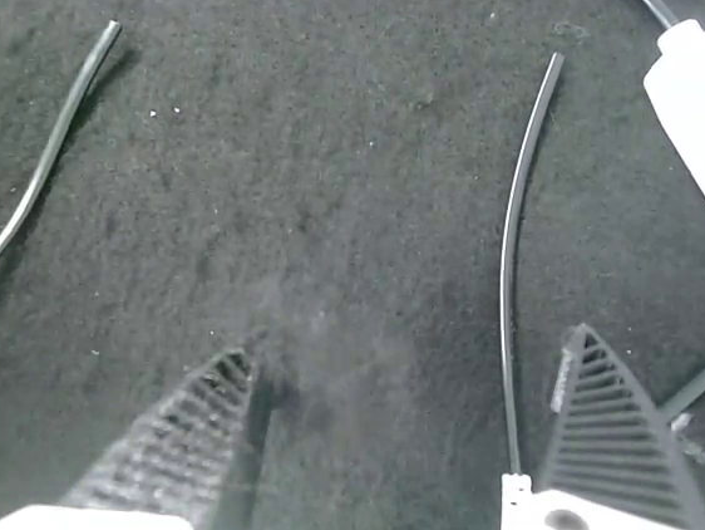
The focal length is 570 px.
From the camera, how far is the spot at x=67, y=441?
0.174 m
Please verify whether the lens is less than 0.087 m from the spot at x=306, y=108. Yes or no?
no
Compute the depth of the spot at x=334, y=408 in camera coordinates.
0.169 m
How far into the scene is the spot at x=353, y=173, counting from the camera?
0.184 m
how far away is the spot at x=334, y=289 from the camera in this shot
0.176 m
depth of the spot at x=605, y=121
0.180 m
